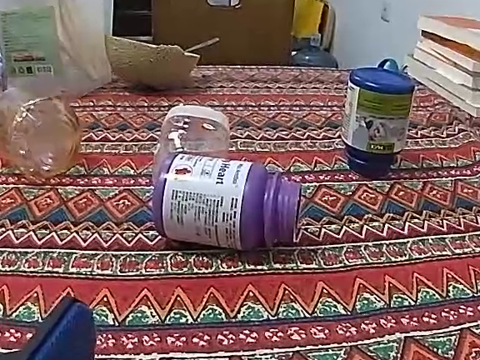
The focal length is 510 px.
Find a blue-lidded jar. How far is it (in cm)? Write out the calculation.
Location: (379, 94)
Edge pixels: (344, 113), (407, 122)
Size in the image = sqrt((407 - 344)^2 + (122 - 113)^2) = 64 px
Real size ≈ 5.9 cm
Distance = focal length * real size / size in the image = 510 * 5.9 / 64 = 47.0 cm
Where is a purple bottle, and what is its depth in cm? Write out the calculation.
Location: (208, 199)
Edge pixels: (152, 193), (298, 212)
Size in the image = sqrt((298 - 152)^2 + (212 - 193)^2) = 147 px
Real size ≈ 10.0 cm
Distance = focal length * real size / size in the image = 510 * 10.0 / 147 = 34.7 cm
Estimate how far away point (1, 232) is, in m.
0.350
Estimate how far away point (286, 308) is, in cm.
30.9
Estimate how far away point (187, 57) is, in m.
0.699
